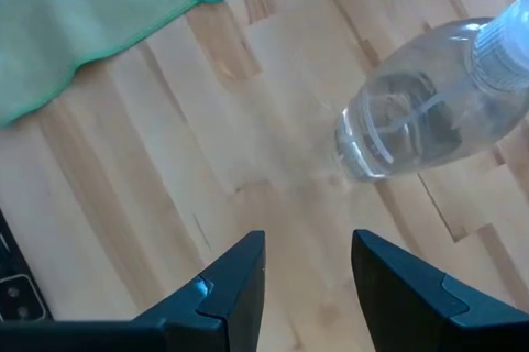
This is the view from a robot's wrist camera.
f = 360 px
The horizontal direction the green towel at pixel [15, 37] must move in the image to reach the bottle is right.
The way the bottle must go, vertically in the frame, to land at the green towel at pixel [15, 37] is up.
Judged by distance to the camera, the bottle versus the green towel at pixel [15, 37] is closer.
